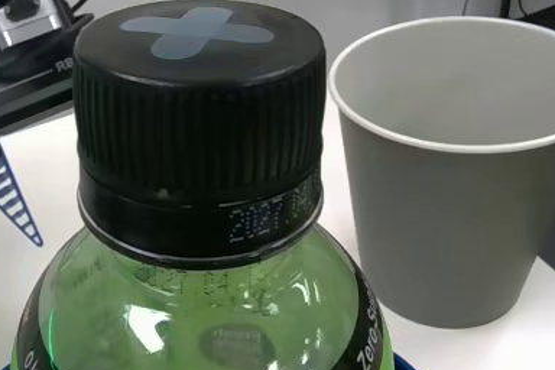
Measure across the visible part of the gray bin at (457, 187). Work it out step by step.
Real span ~ 28.9 cm
Opposite edges: (442, 18), (442, 327)
Apparent span = 327 - 18 = 309 px
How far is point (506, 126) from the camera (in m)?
0.550
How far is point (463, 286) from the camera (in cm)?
48.8
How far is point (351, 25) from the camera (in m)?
2.116
